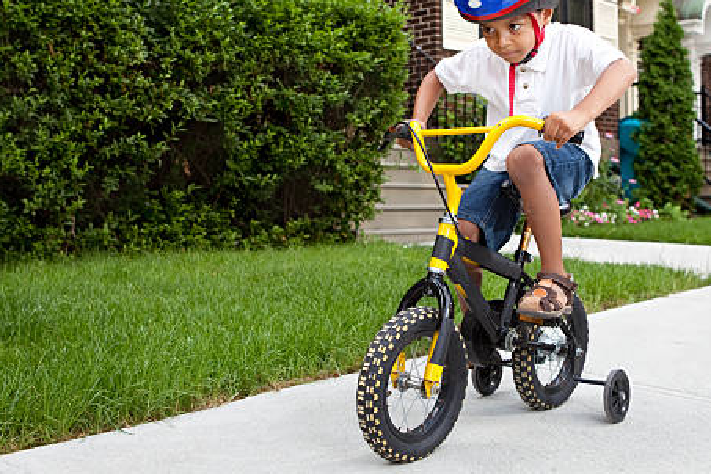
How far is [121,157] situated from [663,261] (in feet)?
14.7

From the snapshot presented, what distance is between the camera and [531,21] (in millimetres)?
2515

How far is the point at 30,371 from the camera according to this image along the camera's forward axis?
9.50 ft

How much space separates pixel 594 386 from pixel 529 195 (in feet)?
3.88

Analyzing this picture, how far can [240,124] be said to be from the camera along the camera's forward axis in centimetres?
637

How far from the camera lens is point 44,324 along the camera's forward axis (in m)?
3.64

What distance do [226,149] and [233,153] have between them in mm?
74

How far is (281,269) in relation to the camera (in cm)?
530

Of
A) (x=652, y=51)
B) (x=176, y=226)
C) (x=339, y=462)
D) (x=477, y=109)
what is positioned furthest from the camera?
(x=652, y=51)

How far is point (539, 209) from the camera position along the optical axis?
2516 millimetres

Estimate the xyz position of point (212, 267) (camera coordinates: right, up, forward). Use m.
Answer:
(-0.92, -0.20, 5.34)

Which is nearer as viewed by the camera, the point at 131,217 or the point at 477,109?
the point at 131,217

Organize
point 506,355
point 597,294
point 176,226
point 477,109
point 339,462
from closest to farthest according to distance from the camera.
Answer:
point 339,462 → point 506,355 → point 597,294 → point 176,226 → point 477,109

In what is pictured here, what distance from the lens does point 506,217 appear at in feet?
8.87

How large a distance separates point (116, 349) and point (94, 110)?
283cm

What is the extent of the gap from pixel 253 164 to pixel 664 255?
13.0 feet

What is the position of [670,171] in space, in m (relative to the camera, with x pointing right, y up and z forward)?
(4.61, 0.96, 12.29)

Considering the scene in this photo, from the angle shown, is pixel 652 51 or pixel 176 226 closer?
pixel 176 226

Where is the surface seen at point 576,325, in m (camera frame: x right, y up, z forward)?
(0.79, -0.31, 3.00)

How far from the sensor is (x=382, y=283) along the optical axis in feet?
16.0

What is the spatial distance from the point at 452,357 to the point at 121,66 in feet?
13.4

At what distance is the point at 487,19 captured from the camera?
2.46 m

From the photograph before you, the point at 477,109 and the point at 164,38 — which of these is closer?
the point at 164,38
